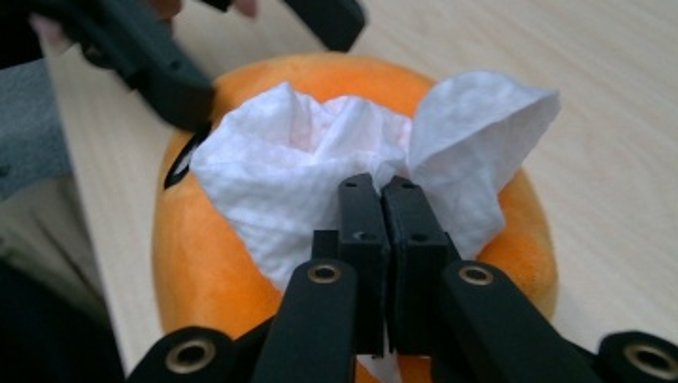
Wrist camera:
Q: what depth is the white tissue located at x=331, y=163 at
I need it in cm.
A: 10.2 cm
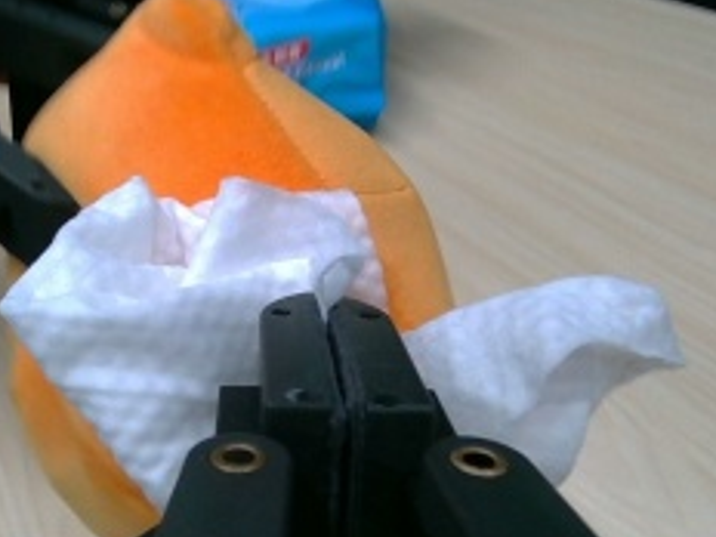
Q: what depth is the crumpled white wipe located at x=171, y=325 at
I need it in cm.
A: 9.8 cm
